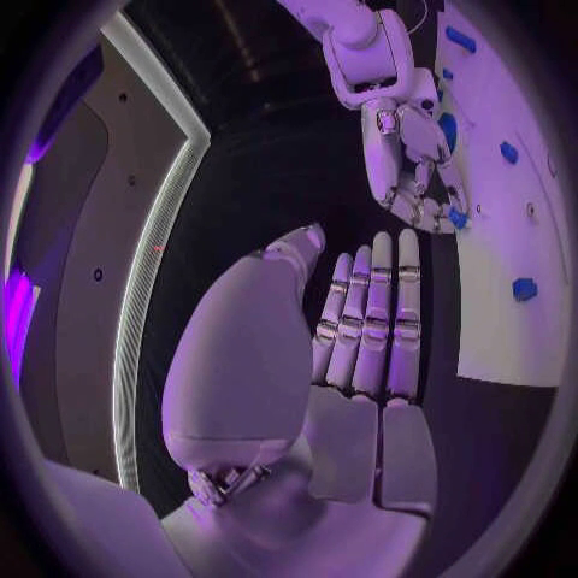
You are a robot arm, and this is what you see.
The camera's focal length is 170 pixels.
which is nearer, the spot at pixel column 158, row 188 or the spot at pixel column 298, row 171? The spot at pixel column 298, row 171
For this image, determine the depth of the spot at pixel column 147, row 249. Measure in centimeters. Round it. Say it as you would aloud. Ninety centimetres
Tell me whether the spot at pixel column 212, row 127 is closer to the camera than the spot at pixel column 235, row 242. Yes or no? No
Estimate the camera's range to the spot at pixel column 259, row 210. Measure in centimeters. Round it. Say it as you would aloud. Seventy-two centimetres
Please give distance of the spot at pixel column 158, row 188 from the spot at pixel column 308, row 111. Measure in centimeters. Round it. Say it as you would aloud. One hundred twenty centimetres
